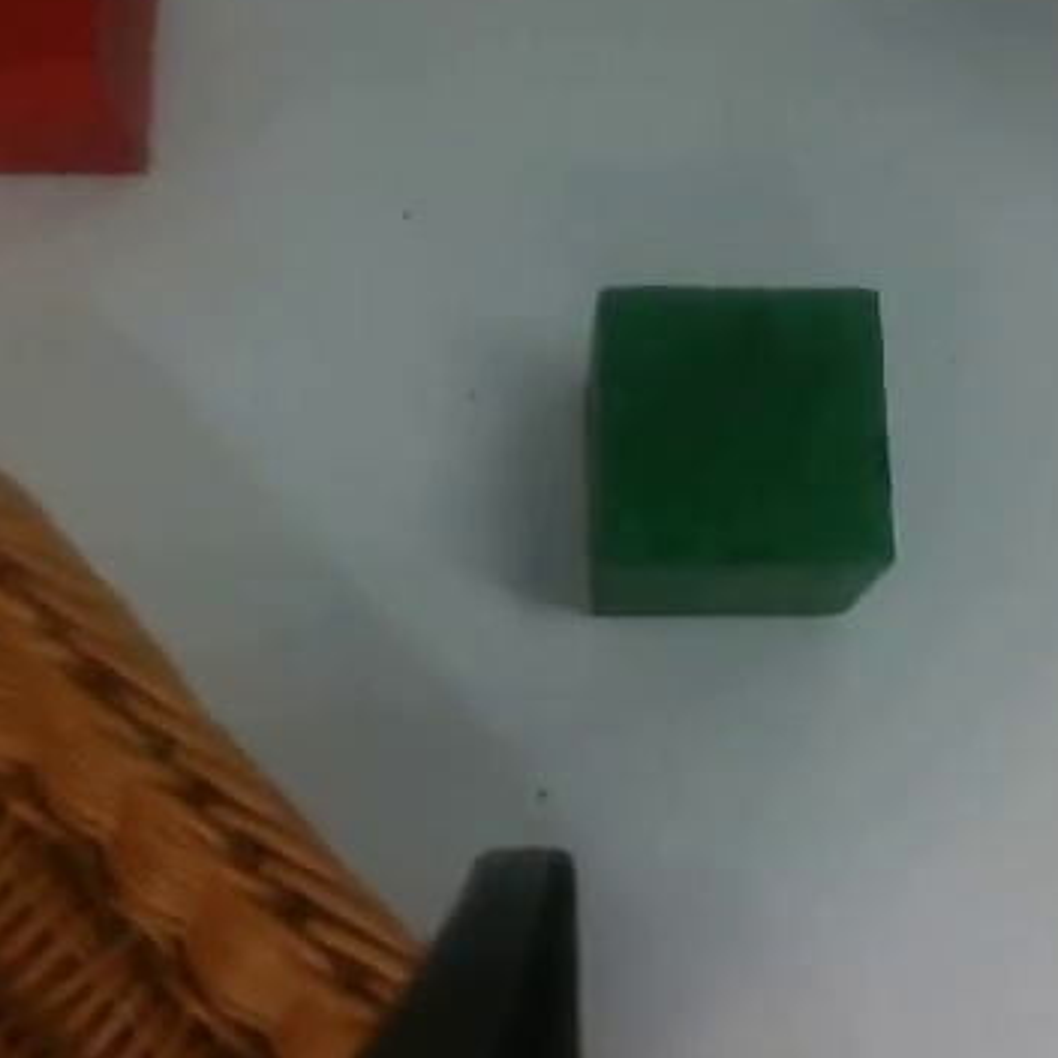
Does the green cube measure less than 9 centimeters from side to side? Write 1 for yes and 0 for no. 1
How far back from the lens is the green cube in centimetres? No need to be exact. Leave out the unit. 31
